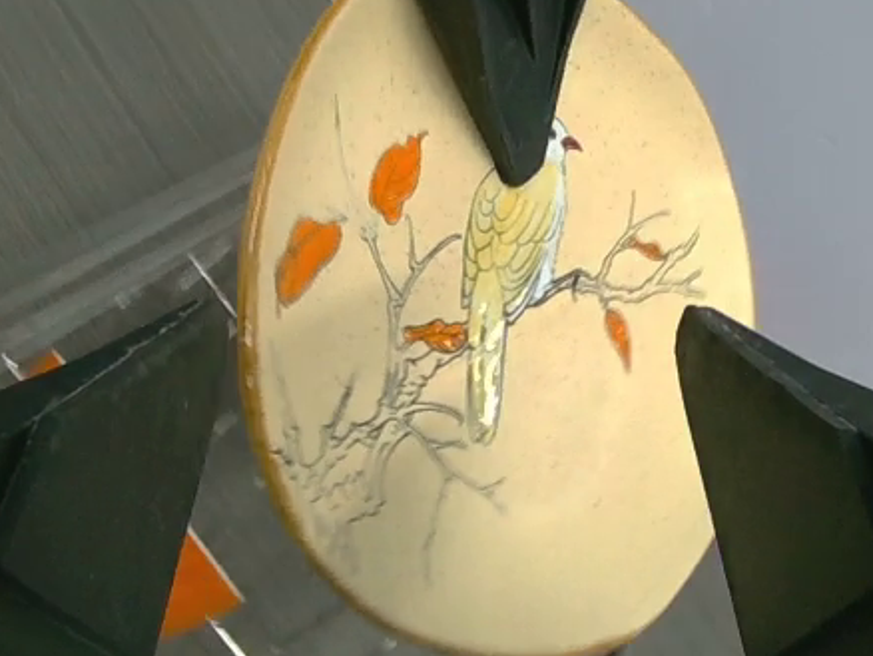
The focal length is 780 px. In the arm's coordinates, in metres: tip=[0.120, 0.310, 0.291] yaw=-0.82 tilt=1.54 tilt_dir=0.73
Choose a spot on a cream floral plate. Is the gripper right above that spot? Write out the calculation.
Cream floral plate: at (467, 417)
Going straight down, the gripper lands at: (321, 397)
Offset right in the picture ~ 0.053 m
Offset up in the picture ~ 0.015 m, after correcting for the viewing angle (in raw pixels, the point is below the landing spot)
Picture right, in the arm's axes = (cos(yaw), sin(yaw)) = (cos(-0.82), sin(-0.82)) = (0.682, -0.731)
Picture up, in the arm's axes = (-sin(yaw), cos(yaw)) = (0.731, 0.682)
Move = offset right * picture right + offset up * picture up = 0.053 * (0.682, -0.731) + 0.015 * (0.731, 0.682) = (0.047, -0.029) m
Target = tip + move = (0.120, 0.310) + (0.047, -0.029) = (0.167, 0.281) m
Distance to move = sqrt(0.047**2 + (-0.029)**2) = 0.055 m
Lined up (within 0.02 m)? 0.055 >= 0.02, so no
